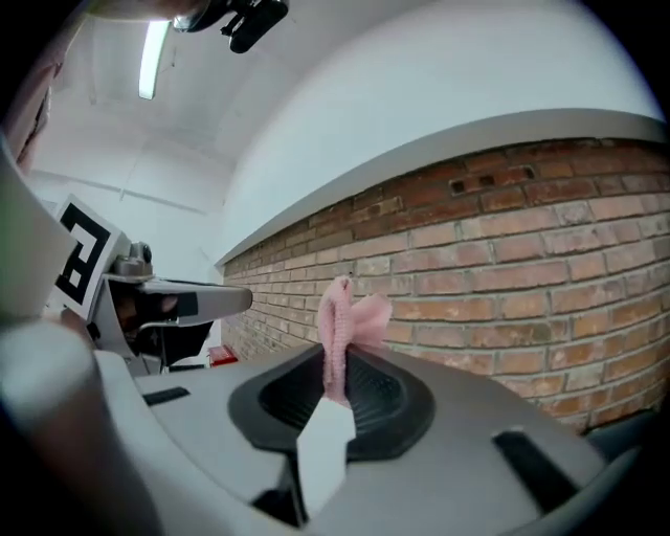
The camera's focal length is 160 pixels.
Question: does the spot at (x=306, y=362) sit closer to the lens than the spot at (x=377, y=128) does
Answer yes or no.
Answer: Yes

Question: Next: the spot at (x=342, y=179) or the spot at (x=427, y=287), which is closer to the camera?
Answer: spot at (x=427, y=287)

Question: Depth difference? the spot at (x=282, y=124) vs. the spot at (x=314, y=278). I need it in centimeters. Digits only.
Answer: 30.5

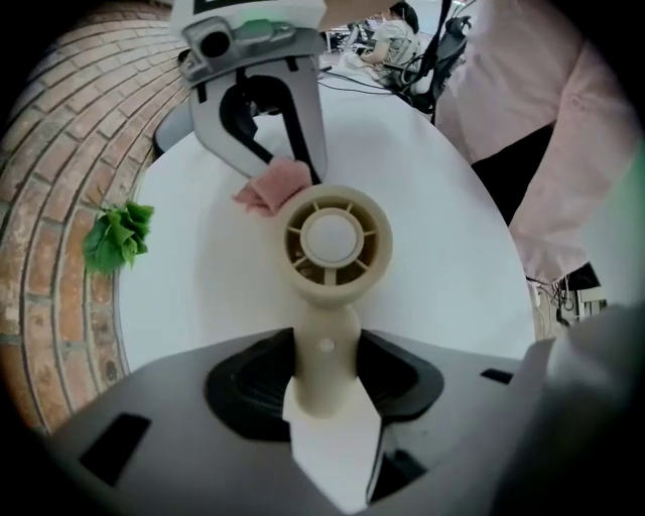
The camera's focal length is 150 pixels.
Question: Next: the spot at (x=222, y=195) or the spot at (x=295, y=300), which is closer to the camera?
Answer: spot at (x=295, y=300)

Question: Depth difference? the spot at (x=437, y=145) vs. the spot at (x=318, y=259). I need it in centimeters. Digits only.
Answer: 6.8

